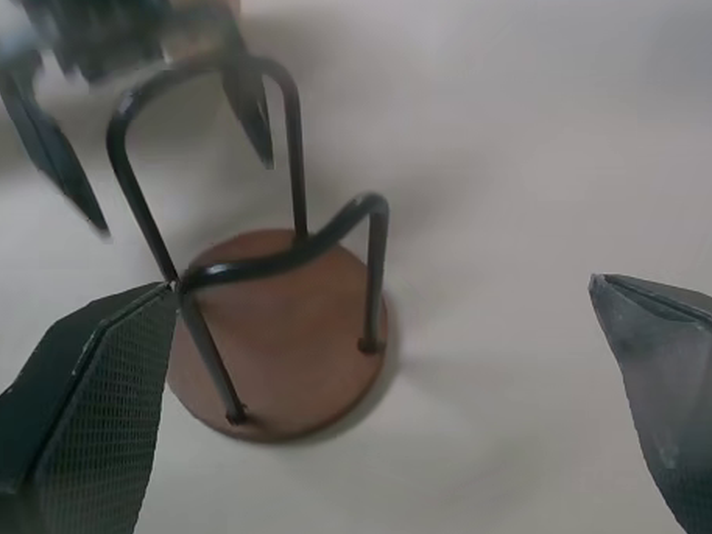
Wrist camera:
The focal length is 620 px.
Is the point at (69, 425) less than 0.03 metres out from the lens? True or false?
False.
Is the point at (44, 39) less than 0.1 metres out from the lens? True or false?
False.
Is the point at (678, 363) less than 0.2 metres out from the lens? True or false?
True.
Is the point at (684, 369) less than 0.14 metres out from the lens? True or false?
True.
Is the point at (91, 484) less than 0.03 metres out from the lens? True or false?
False.
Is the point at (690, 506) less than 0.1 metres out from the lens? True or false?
True.
